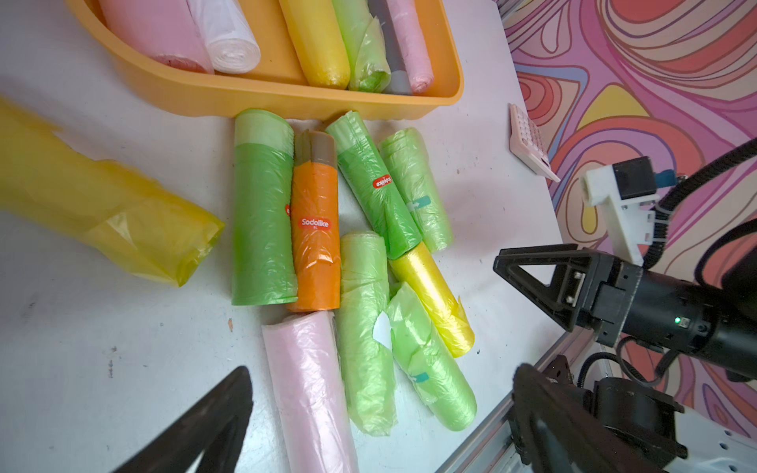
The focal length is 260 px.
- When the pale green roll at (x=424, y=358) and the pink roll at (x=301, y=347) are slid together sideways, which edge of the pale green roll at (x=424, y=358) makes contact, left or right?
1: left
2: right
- 1
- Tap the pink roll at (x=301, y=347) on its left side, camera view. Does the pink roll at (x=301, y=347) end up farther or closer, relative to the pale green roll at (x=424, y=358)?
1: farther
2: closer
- 2
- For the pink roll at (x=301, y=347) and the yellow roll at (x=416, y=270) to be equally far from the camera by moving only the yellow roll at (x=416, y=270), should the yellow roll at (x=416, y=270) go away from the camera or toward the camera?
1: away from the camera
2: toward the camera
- 2
